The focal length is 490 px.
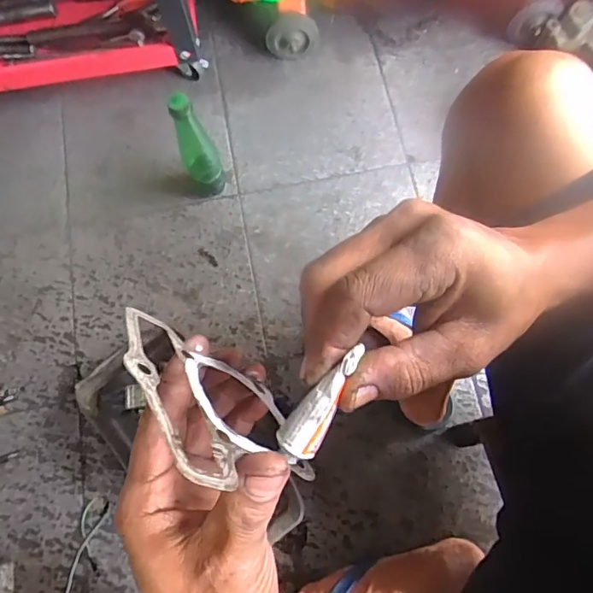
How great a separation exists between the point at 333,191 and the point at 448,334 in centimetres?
66.1

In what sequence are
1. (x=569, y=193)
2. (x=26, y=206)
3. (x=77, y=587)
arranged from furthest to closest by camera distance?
(x=26, y=206) > (x=77, y=587) > (x=569, y=193)

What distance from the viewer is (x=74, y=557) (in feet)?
2.255

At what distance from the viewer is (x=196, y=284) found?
2.644ft

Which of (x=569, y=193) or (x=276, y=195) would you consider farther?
(x=276, y=195)

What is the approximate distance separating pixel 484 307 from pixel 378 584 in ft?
1.683

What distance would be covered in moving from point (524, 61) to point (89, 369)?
69.8 centimetres

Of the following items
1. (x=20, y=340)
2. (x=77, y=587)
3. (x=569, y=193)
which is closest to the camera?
(x=569, y=193)

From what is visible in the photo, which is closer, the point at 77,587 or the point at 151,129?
the point at 77,587

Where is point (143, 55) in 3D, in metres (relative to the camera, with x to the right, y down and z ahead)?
(-0.257, -0.405, 0.830)

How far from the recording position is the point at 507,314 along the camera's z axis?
0.213 m

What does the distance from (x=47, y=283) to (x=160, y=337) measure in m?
0.245

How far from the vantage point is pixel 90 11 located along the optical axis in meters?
0.909

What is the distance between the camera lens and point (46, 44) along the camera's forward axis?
2.834 feet

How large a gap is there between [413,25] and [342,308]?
90.9 centimetres

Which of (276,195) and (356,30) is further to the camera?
(356,30)

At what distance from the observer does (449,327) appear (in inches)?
8.36

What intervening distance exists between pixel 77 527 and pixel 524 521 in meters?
0.585

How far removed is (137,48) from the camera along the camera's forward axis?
819mm

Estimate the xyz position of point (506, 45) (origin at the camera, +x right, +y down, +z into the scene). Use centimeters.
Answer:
(38.6, -46.1, 91.0)

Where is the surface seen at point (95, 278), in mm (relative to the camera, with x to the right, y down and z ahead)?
(-334, -31, 822)

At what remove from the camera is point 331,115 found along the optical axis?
0.887 metres

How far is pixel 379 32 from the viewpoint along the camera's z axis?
0.926 meters
